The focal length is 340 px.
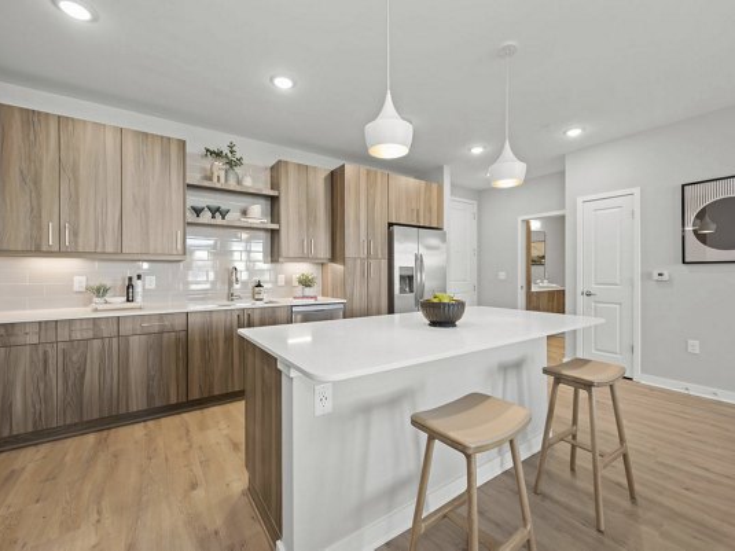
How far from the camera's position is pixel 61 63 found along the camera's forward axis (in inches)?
98.3

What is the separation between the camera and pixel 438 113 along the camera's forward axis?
3191 mm

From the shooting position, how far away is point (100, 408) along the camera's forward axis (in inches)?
103

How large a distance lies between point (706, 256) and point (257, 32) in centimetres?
420

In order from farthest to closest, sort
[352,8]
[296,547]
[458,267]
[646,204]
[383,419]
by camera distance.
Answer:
[458,267], [646,204], [352,8], [383,419], [296,547]

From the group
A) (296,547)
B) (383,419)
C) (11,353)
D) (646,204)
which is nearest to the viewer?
(296,547)

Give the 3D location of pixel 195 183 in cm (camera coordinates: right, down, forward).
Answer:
(-162, -87, 331)

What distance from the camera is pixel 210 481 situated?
2011 millimetres

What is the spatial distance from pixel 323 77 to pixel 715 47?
8.69 feet

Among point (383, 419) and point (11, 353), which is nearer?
point (383, 419)

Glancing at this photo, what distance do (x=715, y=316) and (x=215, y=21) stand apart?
4.67 m

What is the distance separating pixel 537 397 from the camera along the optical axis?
2.35m

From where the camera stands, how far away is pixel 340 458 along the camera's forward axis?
1.46m

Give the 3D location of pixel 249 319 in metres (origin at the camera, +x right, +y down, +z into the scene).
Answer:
(-1.10, 0.41, 3.25)

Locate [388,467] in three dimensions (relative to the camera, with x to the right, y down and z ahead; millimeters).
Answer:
(100, 901, 1612)

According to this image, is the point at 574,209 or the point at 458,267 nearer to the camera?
the point at 574,209

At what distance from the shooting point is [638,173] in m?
3.60

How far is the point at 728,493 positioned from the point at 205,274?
4.18 metres

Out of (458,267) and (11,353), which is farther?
(458,267)

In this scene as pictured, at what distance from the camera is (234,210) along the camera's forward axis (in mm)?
3719

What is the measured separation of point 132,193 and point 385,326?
8.17 ft

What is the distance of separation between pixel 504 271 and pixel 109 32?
5338 millimetres

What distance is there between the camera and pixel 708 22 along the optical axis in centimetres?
197
